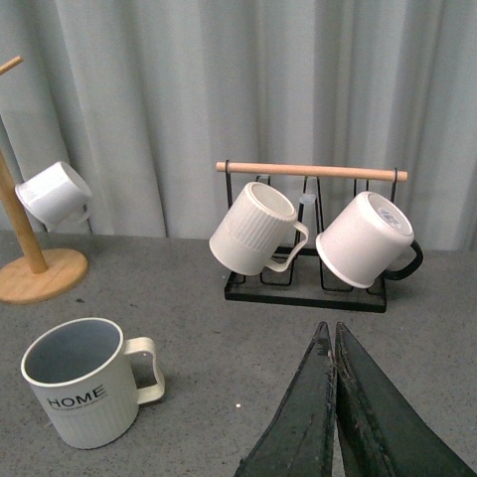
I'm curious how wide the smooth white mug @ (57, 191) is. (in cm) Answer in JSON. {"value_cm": 8.2}
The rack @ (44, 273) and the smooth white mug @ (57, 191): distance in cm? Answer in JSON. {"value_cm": 14.9}
